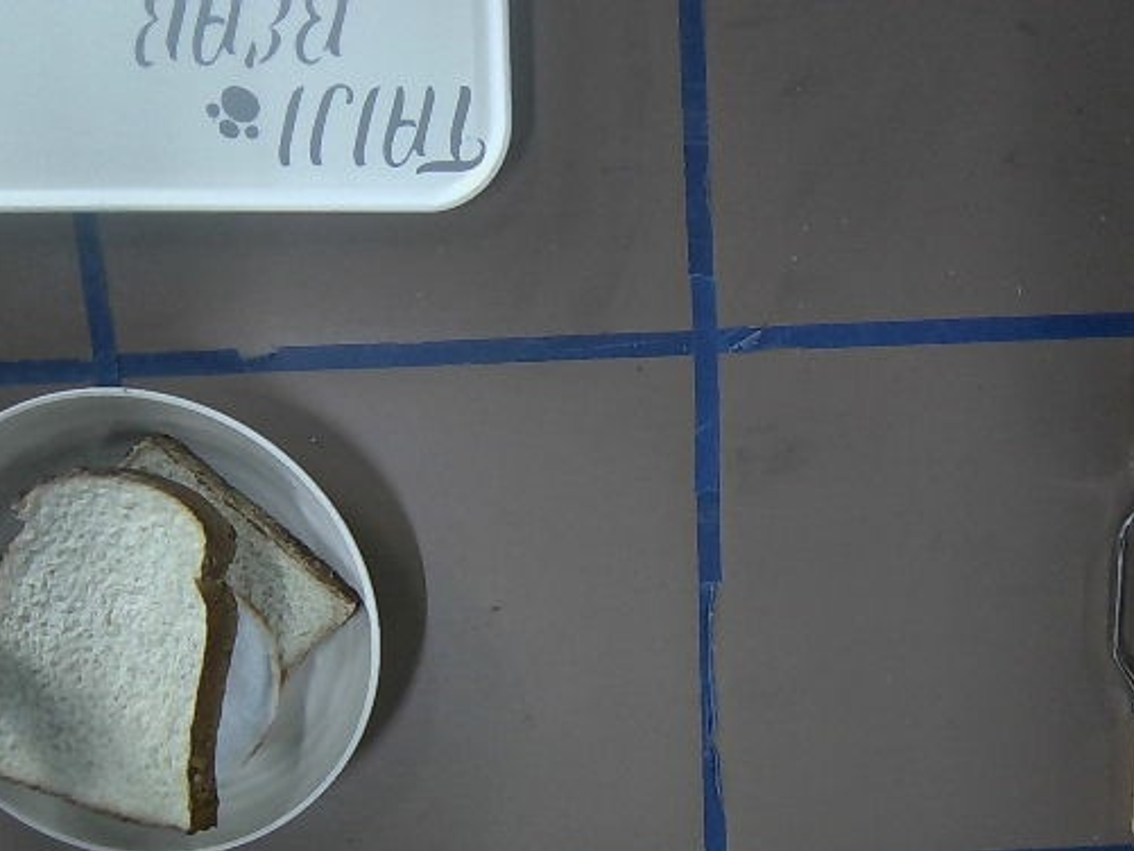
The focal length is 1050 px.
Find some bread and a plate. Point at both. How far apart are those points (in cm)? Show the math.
Bread: pixel (114, 609), depth ≈ 40.8 cm
Plate: pixel (84, 428), depth ≈ 42.3 cm
Difference across the image ≈ 7.5 cm
Depth difference = 42.3 - 40.8 = 1.5 cm
Total distance = √(difference across the image² + depth difference²) = √(7.5² + 1.5²) = 7.6 cm
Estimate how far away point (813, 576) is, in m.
0.449
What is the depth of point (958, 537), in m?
0.446
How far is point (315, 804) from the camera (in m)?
0.471
